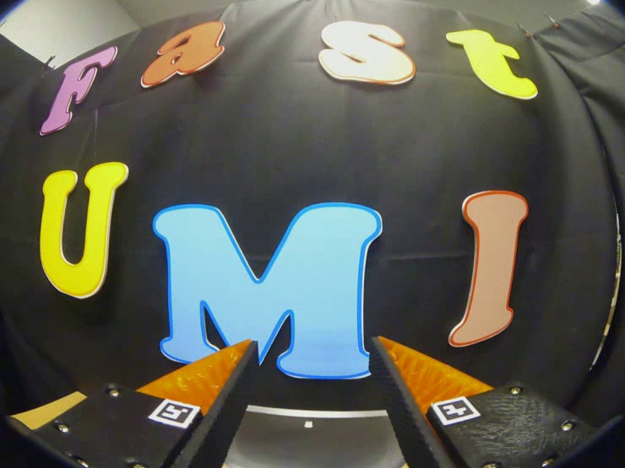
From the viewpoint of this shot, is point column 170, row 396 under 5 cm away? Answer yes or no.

no

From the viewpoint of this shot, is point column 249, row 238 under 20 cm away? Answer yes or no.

no

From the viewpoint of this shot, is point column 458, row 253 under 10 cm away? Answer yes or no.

no

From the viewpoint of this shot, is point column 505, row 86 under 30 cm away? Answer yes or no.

no

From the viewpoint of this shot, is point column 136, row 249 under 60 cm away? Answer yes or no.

yes

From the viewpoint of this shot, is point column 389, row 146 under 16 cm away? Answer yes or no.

no

